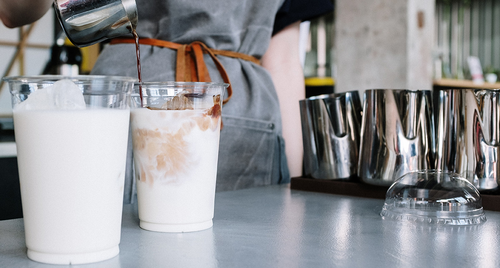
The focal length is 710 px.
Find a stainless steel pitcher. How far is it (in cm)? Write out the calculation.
Pixel: (396, 135)
Opposite edges: (382, 185), (408, 90)
Apparent size = √((408 − 382)² + (185 − 90)²) = 98 px
Real size ≈ 10.1 cm
Depth = focal length × real size / apparent size = 710 × 10.1 / 98 = 73.2 cm
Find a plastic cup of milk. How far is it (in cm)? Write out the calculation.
Pixel: (72, 163)
Opposite edges: (70, 77), (73, 262)
Apparent size = √((73 − 70)² + (262 − 77)²) = 185 px
Real size ≈ 13.1 cm
Depth = focal length × real size / apparent size = 710 × 13.1 / 185 = 50.3 cm
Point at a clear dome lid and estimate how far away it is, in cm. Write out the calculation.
Pixel: (433, 199)
Opposite edges: (386, 196), (481, 203)
Apparent size = √((481 − 386)² + (203 − 196)²) = 95 px
Real size ≈ 8.5 cm
Depth = focal length × real size / apparent size = 710 × 8.5 / 95 = 63.5 cm
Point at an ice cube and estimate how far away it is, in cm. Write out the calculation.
Pixel: (55, 98)
Opposite edges: (14, 107), (82, 94)
Apparent size = √((82 − 14)² + (107 − 94)²) = 69 px
Real size ≈ 4.9 cm
Depth = focal length × real size / apparent size = 710 × 4.9 / 69 = 50.4 cm
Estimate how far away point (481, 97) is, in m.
0.692
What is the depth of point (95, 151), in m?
0.499
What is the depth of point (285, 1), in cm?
99.4
